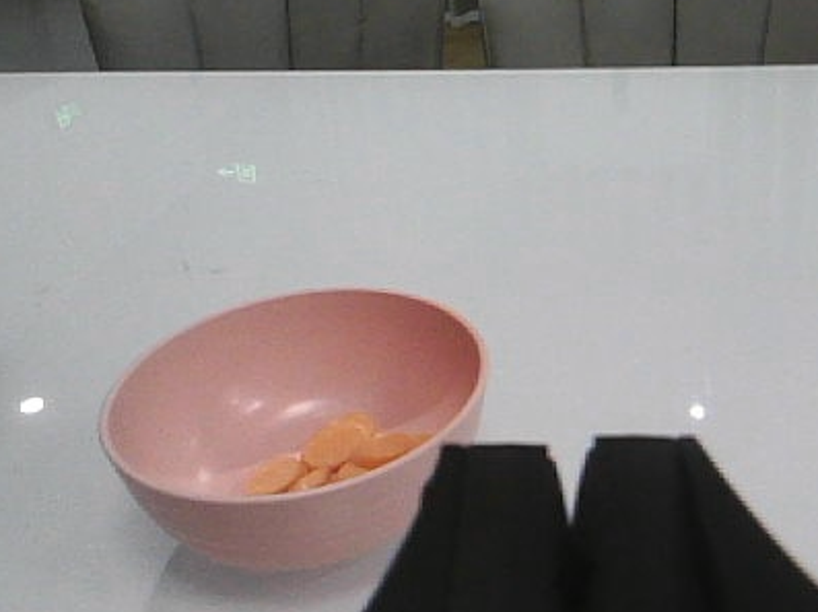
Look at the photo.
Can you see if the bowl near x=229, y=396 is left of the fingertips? Yes
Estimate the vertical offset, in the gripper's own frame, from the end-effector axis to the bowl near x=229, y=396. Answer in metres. 0.132 m down
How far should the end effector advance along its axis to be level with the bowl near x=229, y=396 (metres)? 0.263 m
